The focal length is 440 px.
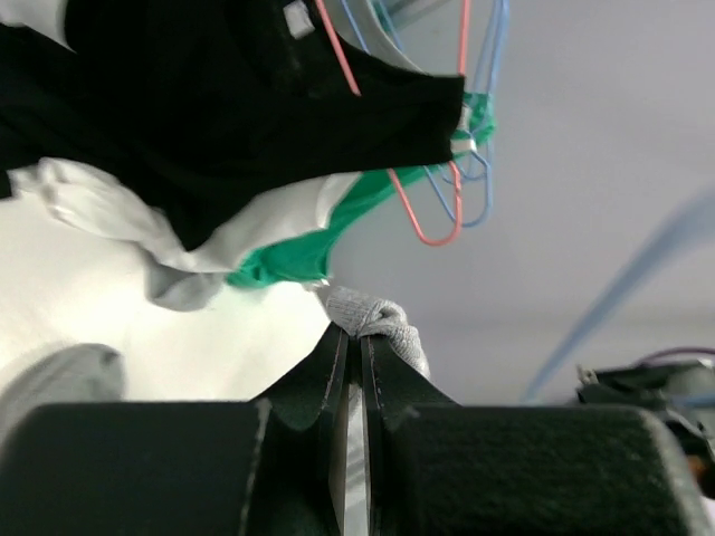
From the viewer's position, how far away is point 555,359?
2.512 ft

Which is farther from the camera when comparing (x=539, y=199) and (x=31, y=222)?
(x=539, y=199)

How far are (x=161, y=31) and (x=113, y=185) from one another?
0.499 feet

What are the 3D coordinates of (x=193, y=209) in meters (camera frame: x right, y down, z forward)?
(-0.167, -0.066, 0.438)

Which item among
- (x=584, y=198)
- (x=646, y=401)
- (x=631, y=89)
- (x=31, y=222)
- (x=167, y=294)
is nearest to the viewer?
(x=646, y=401)

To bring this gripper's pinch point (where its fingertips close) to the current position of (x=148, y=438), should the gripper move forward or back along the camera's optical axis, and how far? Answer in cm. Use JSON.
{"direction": "back", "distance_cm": 11.7}

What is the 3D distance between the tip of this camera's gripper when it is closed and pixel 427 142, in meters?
0.21

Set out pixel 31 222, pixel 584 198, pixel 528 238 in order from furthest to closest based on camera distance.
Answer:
pixel 528 238 > pixel 584 198 > pixel 31 222

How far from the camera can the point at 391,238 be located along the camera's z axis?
2.386 feet

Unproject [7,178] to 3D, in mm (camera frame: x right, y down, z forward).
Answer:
(-300, -82, 368)

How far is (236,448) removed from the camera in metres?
0.03

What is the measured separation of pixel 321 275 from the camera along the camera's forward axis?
57.6cm

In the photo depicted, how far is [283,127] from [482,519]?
367 mm

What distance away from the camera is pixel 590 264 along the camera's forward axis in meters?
0.66

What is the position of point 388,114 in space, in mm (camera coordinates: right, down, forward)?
(20, -118, 322)

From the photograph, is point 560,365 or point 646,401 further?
point 560,365

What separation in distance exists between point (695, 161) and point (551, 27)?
0.26 m

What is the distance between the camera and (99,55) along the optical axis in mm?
419

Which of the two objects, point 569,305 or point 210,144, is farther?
point 569,305

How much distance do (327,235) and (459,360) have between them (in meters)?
0.40

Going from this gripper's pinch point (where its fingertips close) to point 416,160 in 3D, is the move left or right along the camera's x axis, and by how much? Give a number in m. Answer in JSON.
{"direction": "right", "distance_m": 0.043}

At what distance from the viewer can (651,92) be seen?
1.761ft

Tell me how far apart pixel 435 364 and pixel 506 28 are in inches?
22.24

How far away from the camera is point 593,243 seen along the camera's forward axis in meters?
0.65

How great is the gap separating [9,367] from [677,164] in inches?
29.83

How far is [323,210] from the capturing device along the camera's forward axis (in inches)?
16.94

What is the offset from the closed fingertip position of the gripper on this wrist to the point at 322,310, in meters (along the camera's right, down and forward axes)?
(-0.064, 0.045, 0.610)
